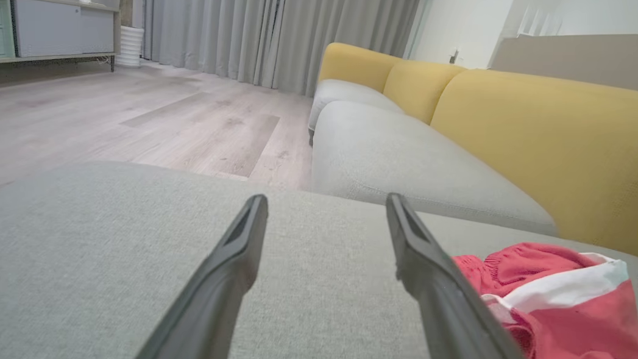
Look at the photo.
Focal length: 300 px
Would the spot at column 71, row 222 be more than 70 centimeters from the camera in this shot?
Answer:
No
How far is the spot at column 341, row 63 from where the picture was taken?
Answer:
271.5 centimeters
Compared with the spot at column 411, row 8, is the spot at column 523, row 86 closer to the camera?
Answer:
Yes
I want the one farther from the camera, the spot at column 245, row 189 or the spot at column 294, row 327.
Answer:
The spot at column 245, row 189
Depth estimate for the spot at column 204, row 181, please.
Answer:
41.3 centimeters
